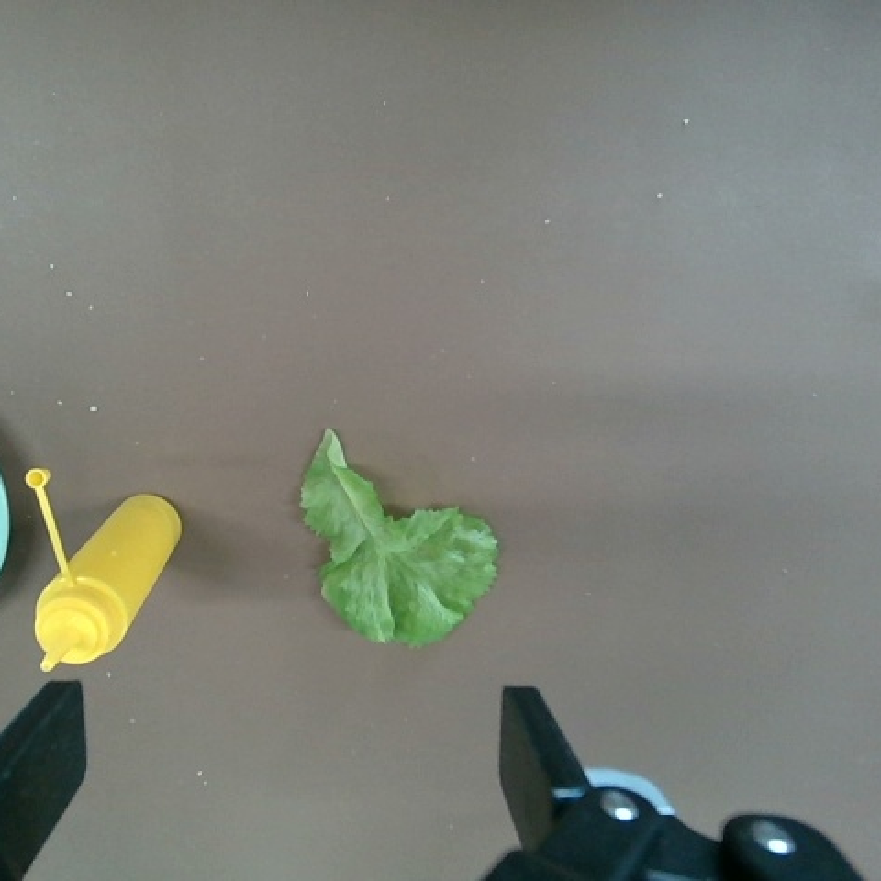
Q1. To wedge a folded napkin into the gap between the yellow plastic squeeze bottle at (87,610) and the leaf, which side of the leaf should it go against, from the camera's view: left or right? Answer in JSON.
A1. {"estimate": "left"}

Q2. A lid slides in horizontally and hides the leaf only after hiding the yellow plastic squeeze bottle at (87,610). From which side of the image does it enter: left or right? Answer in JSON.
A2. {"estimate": "left"}

